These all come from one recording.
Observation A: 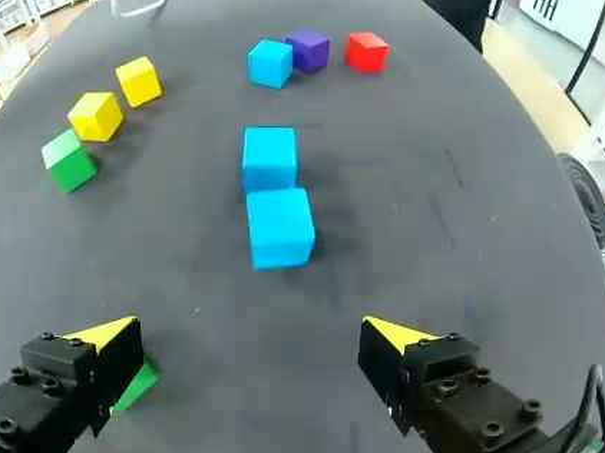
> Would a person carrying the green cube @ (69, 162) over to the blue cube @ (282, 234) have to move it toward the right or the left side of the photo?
Right
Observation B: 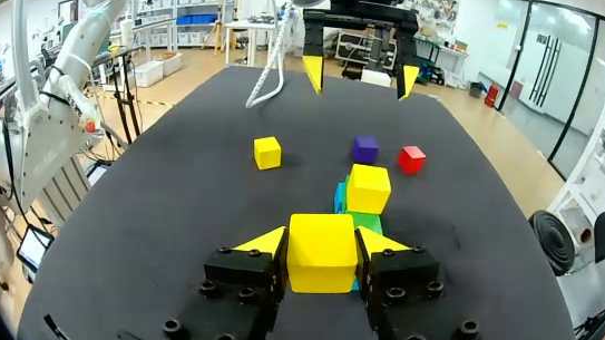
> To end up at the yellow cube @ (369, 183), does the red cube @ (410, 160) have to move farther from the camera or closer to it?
Closer
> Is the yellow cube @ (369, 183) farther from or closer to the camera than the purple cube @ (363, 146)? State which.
Closer
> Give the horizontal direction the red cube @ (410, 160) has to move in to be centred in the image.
Left
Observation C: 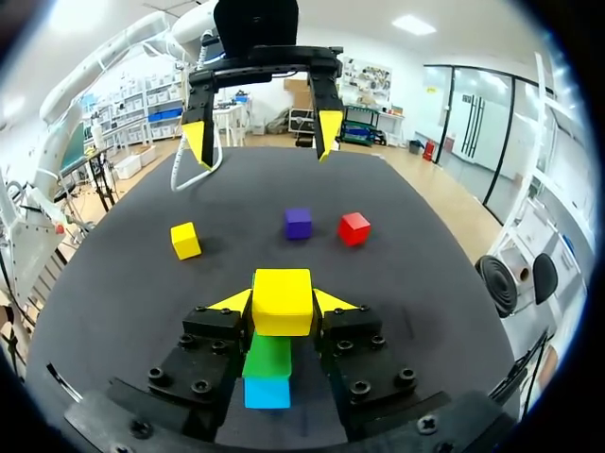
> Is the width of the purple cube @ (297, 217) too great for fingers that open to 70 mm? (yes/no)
No
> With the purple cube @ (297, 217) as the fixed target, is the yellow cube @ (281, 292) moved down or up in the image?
Up
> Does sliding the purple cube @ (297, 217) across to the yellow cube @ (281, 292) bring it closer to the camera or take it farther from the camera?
Closer
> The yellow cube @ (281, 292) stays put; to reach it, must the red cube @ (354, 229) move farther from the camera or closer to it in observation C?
Closer
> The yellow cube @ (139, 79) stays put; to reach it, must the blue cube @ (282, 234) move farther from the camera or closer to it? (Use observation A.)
Farther
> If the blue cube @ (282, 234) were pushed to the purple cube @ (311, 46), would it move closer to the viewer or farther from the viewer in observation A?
Farther
